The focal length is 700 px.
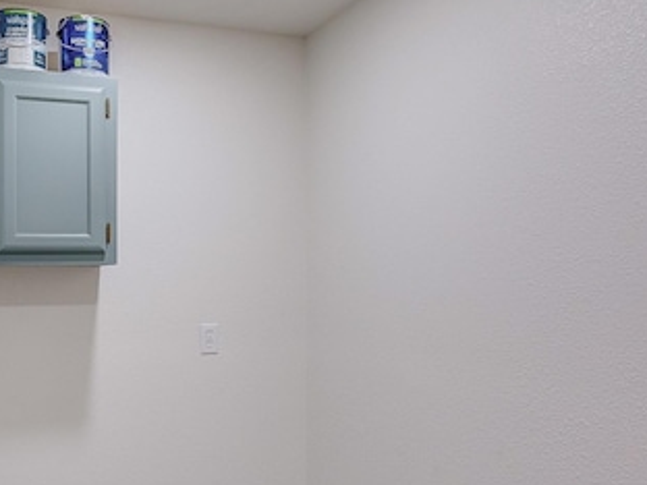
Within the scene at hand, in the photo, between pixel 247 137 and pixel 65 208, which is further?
pixel 247 137

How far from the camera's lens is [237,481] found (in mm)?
2737

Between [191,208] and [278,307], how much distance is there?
1.78 feet

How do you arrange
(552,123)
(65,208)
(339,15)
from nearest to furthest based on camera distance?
(552,123) < (65,208) < (339,15)

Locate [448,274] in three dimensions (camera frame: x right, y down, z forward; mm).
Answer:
(357, 98, 2090)

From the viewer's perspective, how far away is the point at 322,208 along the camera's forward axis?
9.18 feet

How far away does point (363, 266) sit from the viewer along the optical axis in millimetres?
2505

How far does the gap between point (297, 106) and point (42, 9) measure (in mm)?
1051

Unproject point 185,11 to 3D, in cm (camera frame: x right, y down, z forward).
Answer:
(-52, -85, 262)

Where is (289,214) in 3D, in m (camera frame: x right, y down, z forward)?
(-0.15, -0.11, 2.90)

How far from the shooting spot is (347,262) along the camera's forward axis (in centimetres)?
261

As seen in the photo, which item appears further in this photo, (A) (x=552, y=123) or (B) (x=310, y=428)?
(B) (x=310, y=428)

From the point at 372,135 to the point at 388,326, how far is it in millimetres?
666

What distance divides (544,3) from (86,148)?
4.71 ft

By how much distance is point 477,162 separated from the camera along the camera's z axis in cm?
201

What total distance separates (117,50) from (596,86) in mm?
1716

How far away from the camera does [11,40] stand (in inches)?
88.0

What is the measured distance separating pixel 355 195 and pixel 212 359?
851mm

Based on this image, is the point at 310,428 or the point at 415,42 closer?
the point at 415,42

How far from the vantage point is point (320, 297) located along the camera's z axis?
2791 mm

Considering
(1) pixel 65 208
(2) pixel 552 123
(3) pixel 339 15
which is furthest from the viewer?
(3) pixel 339 15

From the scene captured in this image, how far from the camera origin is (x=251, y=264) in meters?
2.82

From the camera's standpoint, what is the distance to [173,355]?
2.66 metres
